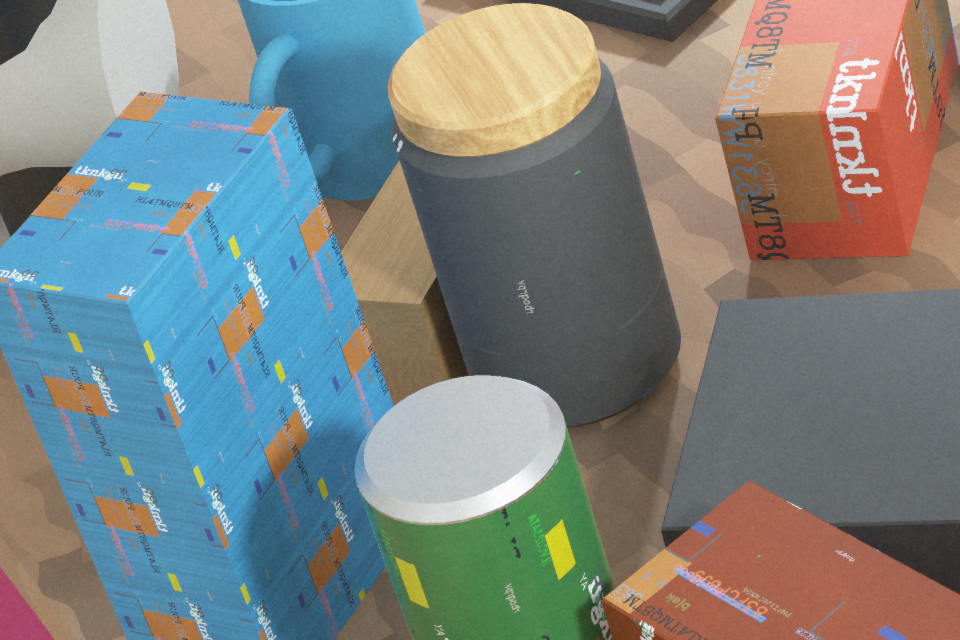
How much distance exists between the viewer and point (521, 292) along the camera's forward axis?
1130 mm

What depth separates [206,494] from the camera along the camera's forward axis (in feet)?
3.415

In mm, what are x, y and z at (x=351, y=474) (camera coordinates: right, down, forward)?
(-44, 53, 1114)

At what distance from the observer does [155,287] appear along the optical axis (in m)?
1.003

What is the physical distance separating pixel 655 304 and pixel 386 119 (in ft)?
0.606

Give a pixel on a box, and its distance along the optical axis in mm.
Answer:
(835,124), 1173 mm

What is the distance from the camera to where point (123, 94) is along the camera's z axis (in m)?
1.231

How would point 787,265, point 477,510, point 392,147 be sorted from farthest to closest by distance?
point 392,147, point 787,265, point 477,510

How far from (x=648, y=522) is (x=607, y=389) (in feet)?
0.189

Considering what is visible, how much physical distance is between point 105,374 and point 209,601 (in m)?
0.098

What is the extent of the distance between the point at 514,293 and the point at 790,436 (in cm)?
12.2

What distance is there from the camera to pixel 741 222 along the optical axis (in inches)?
47.80

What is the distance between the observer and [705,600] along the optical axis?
0.976 metres

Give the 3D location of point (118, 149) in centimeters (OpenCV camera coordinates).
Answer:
(-11.7, -5.5, 106.0)

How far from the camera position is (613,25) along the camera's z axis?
1369mm

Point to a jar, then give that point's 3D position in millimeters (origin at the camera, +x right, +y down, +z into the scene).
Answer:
(534, 208), at (18, -38, 1108)

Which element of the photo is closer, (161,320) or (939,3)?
(161,320)

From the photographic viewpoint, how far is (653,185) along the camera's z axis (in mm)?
1278
